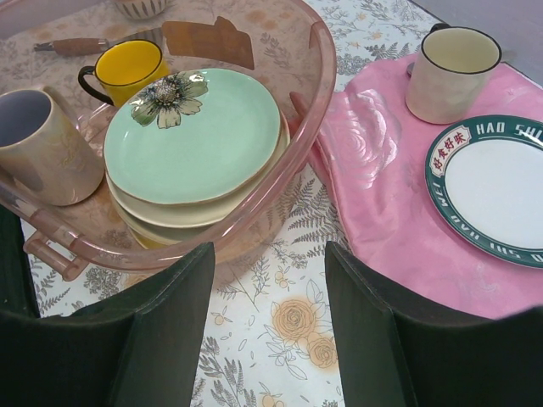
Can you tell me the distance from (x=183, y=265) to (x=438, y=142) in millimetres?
383

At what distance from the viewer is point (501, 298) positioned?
0.326 metres

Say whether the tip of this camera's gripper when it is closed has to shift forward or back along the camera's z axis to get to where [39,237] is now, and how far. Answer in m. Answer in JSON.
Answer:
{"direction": "forward", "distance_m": 0.086}

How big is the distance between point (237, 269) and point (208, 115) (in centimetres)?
18.1

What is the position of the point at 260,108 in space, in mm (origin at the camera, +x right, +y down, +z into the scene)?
(-12, -112, 377)

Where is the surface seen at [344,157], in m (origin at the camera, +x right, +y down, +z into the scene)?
(0.088, -0.061, 0.406)

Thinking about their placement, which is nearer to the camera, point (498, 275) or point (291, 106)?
point (498, 275)

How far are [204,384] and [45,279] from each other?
0.225 meters

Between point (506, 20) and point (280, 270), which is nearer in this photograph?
point (280, 270)

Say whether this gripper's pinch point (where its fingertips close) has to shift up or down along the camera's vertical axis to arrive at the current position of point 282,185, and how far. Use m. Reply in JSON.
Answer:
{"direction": "up", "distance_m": 0.034}

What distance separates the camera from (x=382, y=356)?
0.071 m

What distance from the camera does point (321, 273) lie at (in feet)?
1.170

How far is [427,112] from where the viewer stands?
1.406 feet

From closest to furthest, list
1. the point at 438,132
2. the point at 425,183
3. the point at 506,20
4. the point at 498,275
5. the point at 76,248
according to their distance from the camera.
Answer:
the point at 76,248 < the point at 498,275 < the point at 425,183 < the point at 438,132 < the point at 506,20

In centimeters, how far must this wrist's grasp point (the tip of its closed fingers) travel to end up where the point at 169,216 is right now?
20.2

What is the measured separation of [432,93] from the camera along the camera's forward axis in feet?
1.326

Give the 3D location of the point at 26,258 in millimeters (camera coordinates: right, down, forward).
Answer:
(-294, 61, 396)

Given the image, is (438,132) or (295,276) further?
(438,132)

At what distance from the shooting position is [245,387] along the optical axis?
1.013 feet

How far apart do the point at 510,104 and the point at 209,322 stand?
47.0cm

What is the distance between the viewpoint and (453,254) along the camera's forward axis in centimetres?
34.8

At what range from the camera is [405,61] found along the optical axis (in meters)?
0.489

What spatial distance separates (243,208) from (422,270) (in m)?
0.217

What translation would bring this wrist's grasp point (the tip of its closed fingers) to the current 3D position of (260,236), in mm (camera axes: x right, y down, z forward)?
(-11, 12, 208)

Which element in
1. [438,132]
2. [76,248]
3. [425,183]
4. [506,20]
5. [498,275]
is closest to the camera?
[76,248]

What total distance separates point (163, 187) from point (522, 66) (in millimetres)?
535

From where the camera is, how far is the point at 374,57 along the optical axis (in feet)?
1.709
